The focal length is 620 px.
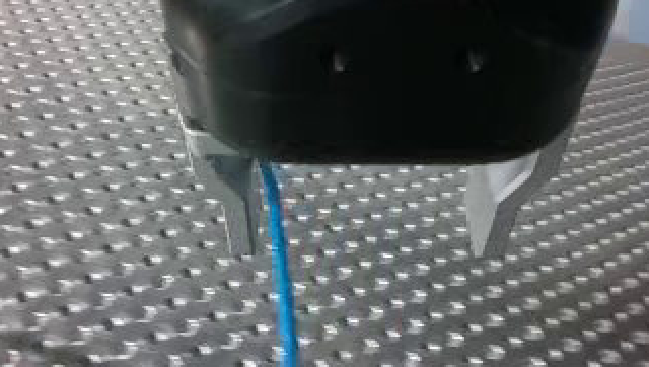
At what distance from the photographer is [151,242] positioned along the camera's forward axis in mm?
308

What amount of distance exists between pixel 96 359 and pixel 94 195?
0.332 feet

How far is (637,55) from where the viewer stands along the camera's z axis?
0.61 meters

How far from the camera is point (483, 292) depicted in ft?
1.07

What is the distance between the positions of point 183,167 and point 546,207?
0.23 meters

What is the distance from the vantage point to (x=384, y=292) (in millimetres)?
313

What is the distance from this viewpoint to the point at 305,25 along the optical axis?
0.250ft

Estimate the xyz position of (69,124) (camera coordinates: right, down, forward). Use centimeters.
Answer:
(-15.1, -3.5, 36.5)

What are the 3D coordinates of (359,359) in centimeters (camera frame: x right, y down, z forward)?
(1.6, 8.0, 27.9)

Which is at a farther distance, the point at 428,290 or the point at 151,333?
the point at 428,290

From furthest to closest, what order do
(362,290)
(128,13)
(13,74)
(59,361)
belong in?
(128,13) > (13,74) > (362,290) > (59,361)

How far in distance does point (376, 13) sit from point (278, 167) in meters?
0.30

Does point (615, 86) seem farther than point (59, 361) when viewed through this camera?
Yes

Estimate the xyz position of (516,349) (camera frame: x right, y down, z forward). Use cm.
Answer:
(9.4, 8.1, 30.1)

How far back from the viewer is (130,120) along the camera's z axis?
380mm

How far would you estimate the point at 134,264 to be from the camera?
0.29m

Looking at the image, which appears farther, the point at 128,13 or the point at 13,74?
the point at 128,13

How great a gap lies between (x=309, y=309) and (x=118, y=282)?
91 mm

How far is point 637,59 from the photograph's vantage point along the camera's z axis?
60.6 cm

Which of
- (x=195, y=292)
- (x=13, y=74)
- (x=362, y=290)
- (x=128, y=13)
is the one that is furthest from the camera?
(x=128, y=13)

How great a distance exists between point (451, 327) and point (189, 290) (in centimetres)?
12.9

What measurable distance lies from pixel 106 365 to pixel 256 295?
7.5cm

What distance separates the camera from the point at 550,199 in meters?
0.40
